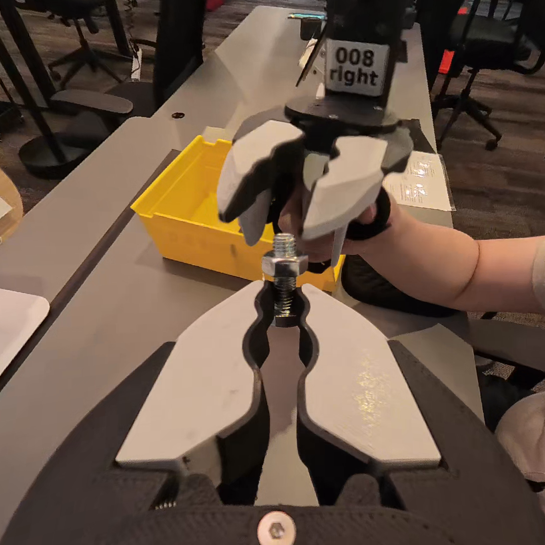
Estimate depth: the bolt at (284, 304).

It's roughly 5.1in from the lens.

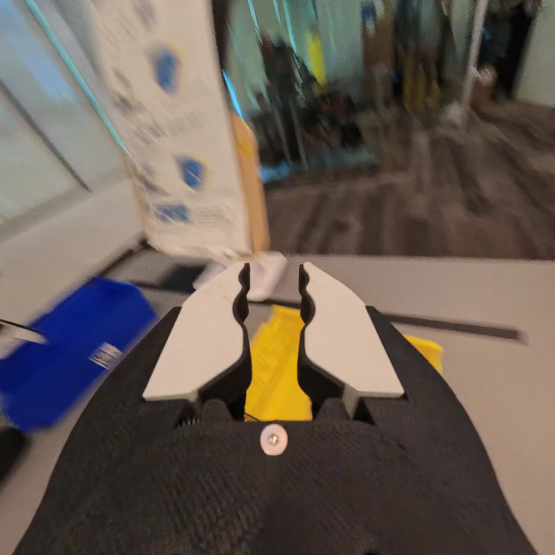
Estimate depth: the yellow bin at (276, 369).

It's roughly 14.2in from the lens.

